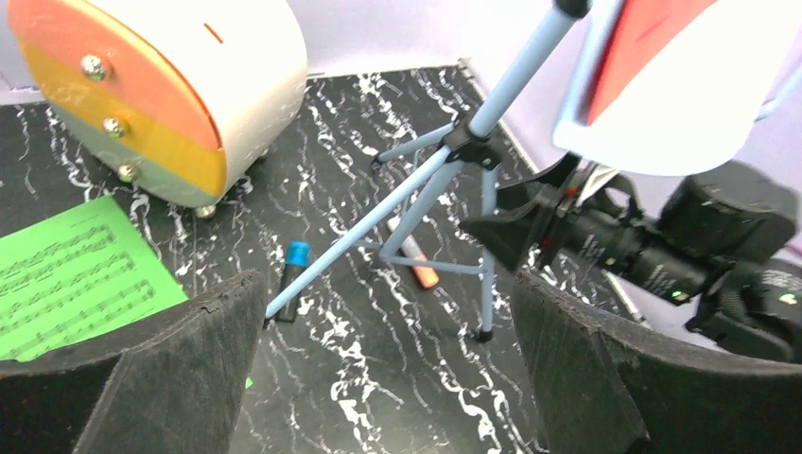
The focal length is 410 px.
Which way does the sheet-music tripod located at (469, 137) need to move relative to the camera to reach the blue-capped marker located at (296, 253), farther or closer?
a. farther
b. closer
a
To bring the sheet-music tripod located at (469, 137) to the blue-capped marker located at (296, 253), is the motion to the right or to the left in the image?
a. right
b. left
b
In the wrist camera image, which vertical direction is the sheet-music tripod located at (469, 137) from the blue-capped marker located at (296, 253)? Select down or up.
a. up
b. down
a
